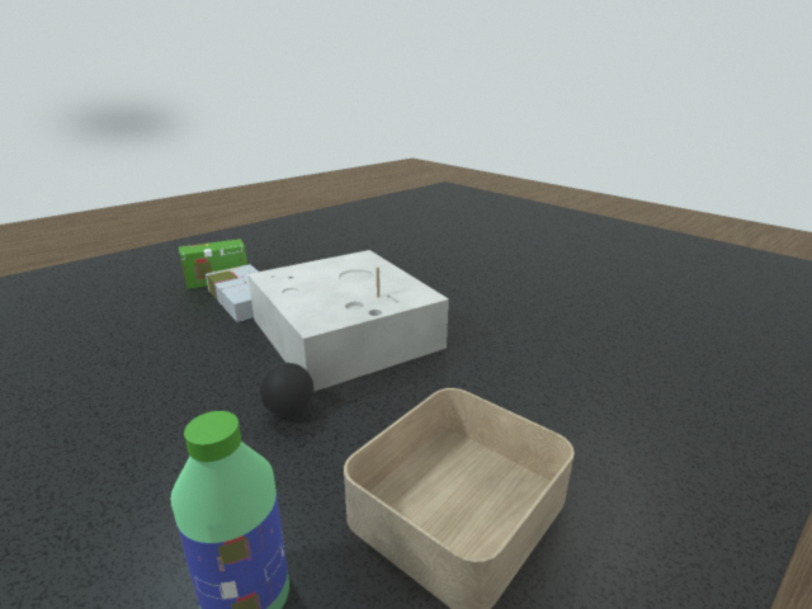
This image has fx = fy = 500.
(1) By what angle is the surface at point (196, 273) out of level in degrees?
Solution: 90 degrees
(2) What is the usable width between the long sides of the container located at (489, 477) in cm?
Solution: 13.5 centimetres
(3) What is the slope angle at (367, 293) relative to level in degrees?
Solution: 0 degrees
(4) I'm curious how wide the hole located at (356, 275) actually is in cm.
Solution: 4.9 centimetres
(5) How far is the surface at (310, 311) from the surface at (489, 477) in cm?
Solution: 28.2 centimetres
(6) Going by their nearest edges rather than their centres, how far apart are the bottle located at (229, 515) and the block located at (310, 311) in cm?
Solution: 20.9 centimetres
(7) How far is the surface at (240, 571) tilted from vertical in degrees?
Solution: 0 degrees
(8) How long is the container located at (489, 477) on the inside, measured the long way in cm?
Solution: 15.1 centimetres
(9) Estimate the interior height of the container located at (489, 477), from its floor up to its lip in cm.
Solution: 5.2 centimetres
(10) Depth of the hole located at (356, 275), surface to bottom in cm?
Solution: 0.4 centimetres
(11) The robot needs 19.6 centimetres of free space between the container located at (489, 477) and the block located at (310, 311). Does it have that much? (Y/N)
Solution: N
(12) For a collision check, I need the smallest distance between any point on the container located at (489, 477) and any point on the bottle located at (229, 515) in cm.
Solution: 5.8 centimetres
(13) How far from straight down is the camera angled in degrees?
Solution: 64 degrees
